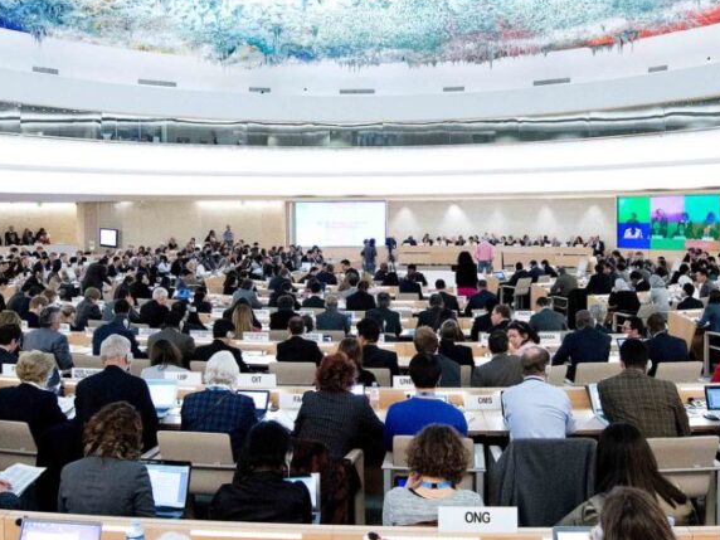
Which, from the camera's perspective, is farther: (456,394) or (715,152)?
(715,152)

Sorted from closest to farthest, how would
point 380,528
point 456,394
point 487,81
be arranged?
point 380,528 < point 456,394 < point 487,81

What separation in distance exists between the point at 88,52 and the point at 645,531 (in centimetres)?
2192

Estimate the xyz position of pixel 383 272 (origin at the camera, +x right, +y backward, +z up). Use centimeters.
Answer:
(49, -1563, -3)

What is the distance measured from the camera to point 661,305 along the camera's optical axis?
11549 mm

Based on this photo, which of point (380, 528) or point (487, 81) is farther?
point (487, 81)

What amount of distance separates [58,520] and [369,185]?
23107 mm

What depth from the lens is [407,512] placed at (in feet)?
12.5

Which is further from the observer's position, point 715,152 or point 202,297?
point 715,152

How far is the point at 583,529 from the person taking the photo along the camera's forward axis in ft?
10.0

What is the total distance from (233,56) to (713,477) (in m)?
19.8

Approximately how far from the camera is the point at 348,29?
1965 centimetres

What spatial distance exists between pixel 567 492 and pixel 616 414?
41.3 inches

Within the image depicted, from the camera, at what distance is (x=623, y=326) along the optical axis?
11.1m

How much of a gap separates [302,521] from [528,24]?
56.0 ft

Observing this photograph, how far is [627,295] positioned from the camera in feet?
34.1

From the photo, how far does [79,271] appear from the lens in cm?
1906

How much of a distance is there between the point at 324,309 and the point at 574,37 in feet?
39.7

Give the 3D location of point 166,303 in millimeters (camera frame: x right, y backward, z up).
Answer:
(-2643, -11383, -450)

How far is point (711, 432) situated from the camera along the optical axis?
5.84 meters

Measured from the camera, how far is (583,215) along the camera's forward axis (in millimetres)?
25371

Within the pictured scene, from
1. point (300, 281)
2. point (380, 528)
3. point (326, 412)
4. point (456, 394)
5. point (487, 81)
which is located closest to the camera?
point (380, 528)

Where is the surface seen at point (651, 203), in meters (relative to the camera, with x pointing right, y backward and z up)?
(8.67, -23.01, 1.98)
